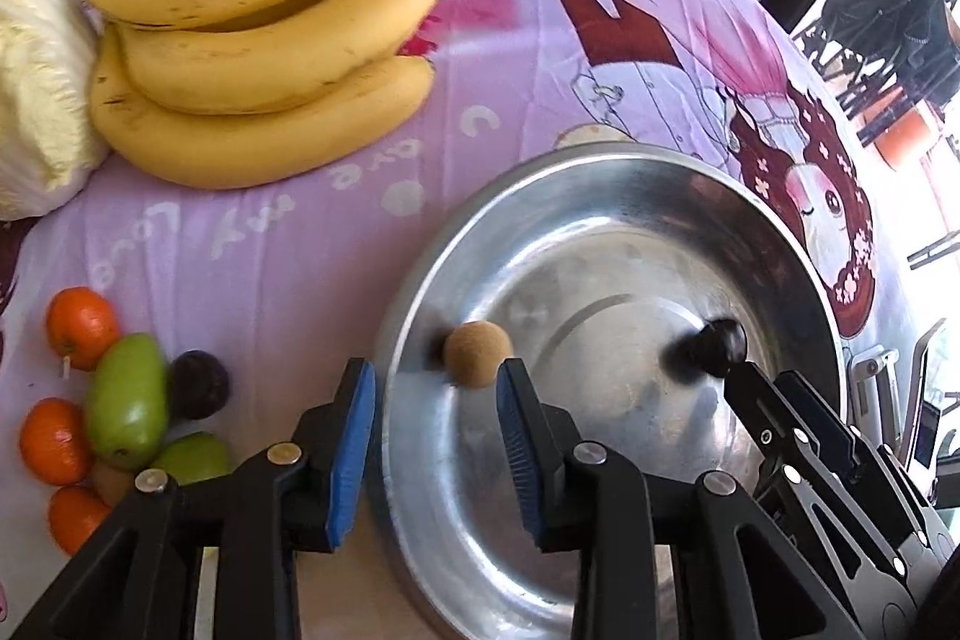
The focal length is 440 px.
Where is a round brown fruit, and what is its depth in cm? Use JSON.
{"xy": [478, 352], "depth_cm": 15.7}
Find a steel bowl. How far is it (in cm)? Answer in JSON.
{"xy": [579, 158], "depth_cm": 17.3}
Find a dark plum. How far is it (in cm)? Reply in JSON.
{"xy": [716, 344], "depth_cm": 16.4}
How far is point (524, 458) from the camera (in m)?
0.084
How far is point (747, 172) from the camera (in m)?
0.218
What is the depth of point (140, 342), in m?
0.150
